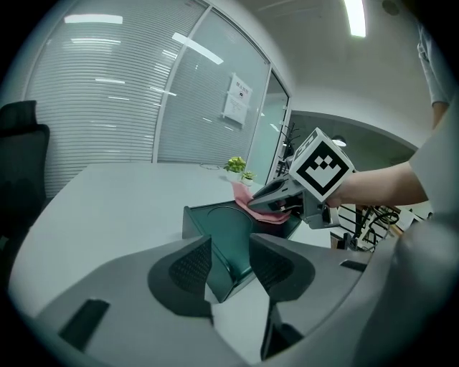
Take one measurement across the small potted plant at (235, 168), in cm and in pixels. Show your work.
Actual size ≈ 10.1 cm
Endpoints: (226, 165), (242, 171)
Apparent size = √((242 − 226)² + (171 − 165)²) = 17 px
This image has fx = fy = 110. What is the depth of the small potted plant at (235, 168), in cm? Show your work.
Depth = focal length × actual size ÷ apparent size = 110 × 10.1 ÷ 17 = 65.4 cm
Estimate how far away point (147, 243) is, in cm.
16.0
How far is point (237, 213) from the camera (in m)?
0.213
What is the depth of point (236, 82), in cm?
84.5
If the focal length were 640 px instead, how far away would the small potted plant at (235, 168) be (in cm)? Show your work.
Depth = focal length × actual size ÷ apparent size = 640 × 10.1 ÷ 17 = 380.2 cm
